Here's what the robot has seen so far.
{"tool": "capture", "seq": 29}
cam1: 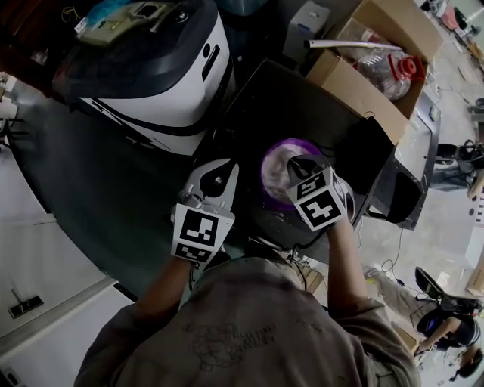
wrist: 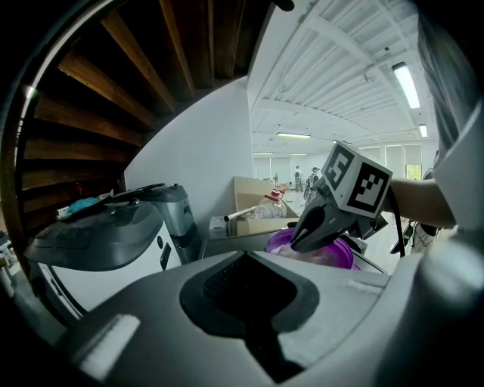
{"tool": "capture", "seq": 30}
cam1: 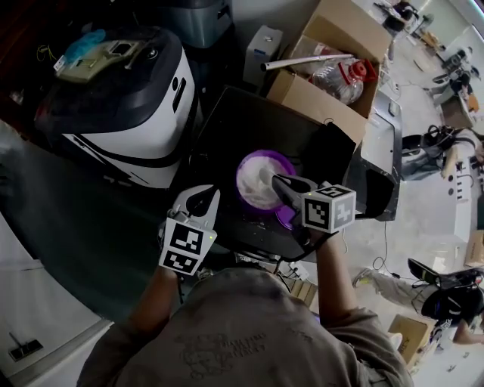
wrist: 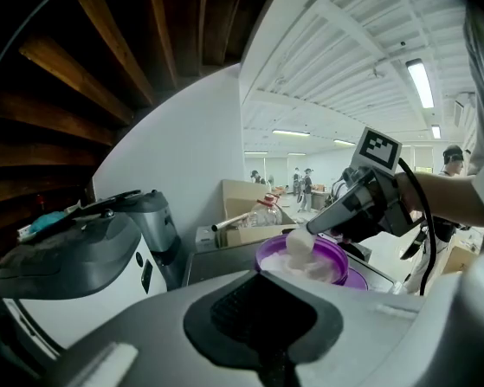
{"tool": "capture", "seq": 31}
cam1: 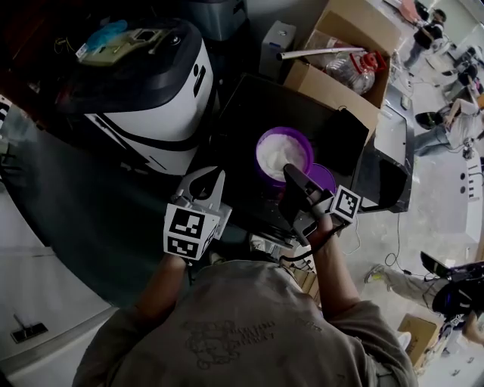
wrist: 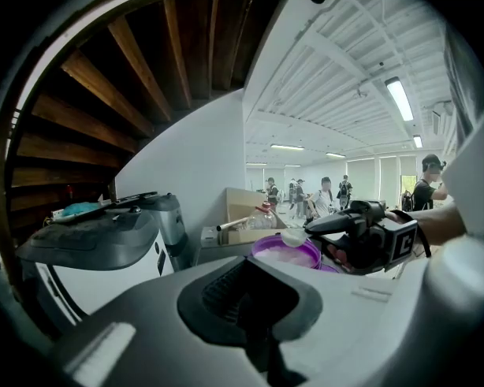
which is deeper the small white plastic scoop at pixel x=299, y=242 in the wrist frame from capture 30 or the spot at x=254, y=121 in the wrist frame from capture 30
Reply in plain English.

The spot at x=254, y=121 in the wrist frame from capture 30, I'd say.

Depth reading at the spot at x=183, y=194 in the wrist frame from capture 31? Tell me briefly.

That's 134cm.

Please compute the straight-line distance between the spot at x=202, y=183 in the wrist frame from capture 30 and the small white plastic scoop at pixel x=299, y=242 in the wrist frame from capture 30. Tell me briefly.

129cm

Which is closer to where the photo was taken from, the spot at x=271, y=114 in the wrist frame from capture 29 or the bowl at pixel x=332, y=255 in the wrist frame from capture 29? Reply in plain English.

The bowl at pixel x=332, y=255 in the wrist frame from capture 29, by the look of it.

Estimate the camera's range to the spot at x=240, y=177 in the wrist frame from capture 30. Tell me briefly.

Around 149cm.

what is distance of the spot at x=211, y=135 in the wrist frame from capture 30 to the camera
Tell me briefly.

It's roughly 132cm from the lens.

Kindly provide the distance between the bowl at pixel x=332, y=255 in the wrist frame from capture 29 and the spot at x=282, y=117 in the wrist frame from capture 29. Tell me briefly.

Estimated: 322cm.

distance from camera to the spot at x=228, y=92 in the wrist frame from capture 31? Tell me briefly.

127cm or so.

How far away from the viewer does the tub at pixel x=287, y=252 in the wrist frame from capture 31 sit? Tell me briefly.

Around 29cm.

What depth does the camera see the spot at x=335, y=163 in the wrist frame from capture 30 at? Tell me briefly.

It's 437cm away.

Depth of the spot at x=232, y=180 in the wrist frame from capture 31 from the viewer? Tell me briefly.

Looks like 151cm.

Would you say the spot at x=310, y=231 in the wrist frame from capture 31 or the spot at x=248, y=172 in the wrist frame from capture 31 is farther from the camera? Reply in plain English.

Farther: the spot at x=248, y=172 in the wrist frame from capture 31

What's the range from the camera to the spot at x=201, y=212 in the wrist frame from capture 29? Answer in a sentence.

The spot at x=201, y=212 in the wrist frame from capture 29 sits about 137cm away.

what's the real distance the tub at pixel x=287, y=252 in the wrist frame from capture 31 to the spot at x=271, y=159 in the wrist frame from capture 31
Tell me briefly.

approx 530cm

